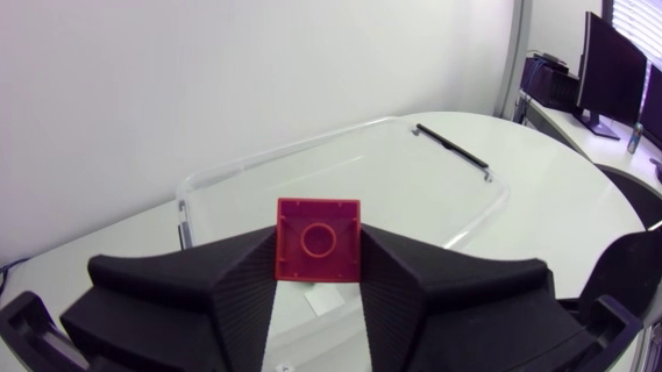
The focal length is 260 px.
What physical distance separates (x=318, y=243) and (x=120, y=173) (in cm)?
46.3

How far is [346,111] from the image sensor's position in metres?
0.64

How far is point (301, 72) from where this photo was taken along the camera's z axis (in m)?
0.50

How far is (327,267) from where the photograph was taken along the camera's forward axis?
97 mm

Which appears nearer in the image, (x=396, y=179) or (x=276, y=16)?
(x=396, y=179)

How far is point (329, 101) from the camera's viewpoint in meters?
0.59

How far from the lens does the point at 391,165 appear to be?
35.6cm

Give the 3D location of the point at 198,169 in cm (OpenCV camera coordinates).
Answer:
(-26.0, -2.9, 47.1)

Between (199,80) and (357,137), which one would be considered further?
(199,80)

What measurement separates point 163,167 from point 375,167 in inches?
14.91

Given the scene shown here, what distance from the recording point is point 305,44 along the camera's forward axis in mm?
470

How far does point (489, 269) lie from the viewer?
0.156 ft

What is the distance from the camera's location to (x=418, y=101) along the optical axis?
2.642 ft

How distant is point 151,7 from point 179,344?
44.6cm

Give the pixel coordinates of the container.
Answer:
(421, 186)

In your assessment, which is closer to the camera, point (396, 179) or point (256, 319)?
point (256, 319)

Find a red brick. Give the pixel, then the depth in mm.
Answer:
(319,241), 99 mm

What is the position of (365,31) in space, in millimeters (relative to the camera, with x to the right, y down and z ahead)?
(86, -357, 538)

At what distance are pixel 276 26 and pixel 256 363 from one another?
0.50 m
